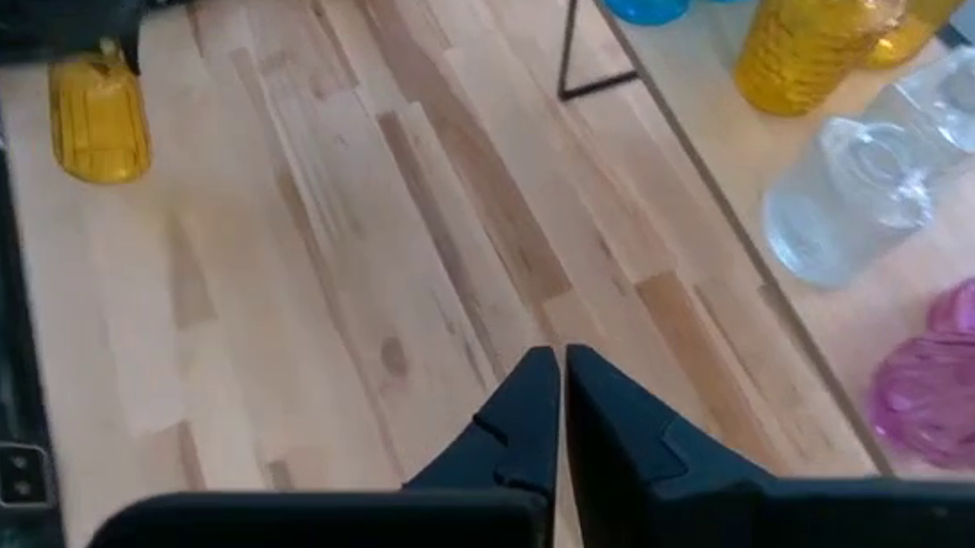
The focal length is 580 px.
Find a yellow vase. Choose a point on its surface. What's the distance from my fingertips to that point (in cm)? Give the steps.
Where the fingertips would meet: pixel (559, 368), depth ≈ 10.9 cm
Yellow vase: pixel (833, 4), depth ≈ 29.5 cm
Forward = object depth − fingertip depth = 29.5 − 10.9 = 18.6 cm
Right of the fingertips ≈ 15.9 cm
Down from the fingertips ≈ -15.5 cm
Total distance = √(forward² + right² + down²) = √(18.6² + 15.9² + (-15.5)²) = 29.0 cm
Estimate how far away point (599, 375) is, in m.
0.090
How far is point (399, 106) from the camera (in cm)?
54.7
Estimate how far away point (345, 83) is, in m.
0.557
